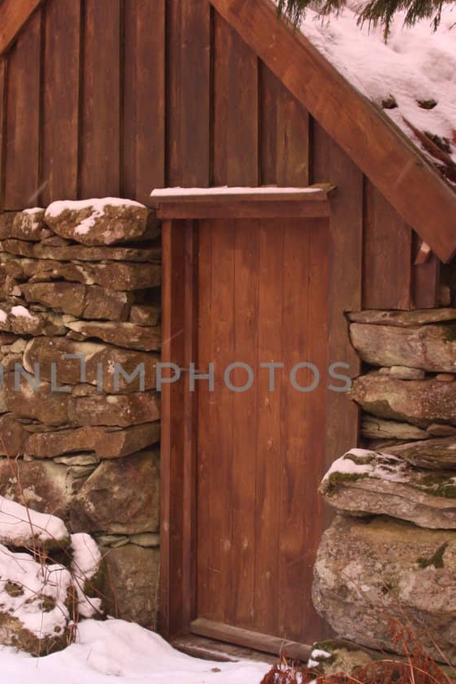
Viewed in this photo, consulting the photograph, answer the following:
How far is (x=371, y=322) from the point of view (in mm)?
5015

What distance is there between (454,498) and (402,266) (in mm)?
1016

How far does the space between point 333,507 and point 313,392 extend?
0.59 meters

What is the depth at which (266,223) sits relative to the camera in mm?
5755

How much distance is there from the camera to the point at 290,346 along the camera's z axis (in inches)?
223

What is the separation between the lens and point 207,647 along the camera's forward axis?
5.86m

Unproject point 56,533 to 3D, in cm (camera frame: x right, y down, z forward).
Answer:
(-92, 103, 597)

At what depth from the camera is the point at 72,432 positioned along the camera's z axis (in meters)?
6.14

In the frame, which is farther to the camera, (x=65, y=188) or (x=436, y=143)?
(x=65, y=188)

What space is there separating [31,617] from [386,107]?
9.67 ft

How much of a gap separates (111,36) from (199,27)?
0.64 m

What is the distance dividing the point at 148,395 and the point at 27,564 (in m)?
1.09

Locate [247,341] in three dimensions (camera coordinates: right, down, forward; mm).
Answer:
(99, -1, 5850)

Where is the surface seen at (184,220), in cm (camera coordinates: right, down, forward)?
(-23, -65, 599)

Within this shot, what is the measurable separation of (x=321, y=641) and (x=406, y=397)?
121 cm

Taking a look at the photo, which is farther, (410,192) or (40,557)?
(40,557)

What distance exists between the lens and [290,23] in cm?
509

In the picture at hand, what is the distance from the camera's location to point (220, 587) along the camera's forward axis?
601 cm

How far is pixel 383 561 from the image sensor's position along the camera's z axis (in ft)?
15.6

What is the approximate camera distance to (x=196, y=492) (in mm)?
6090
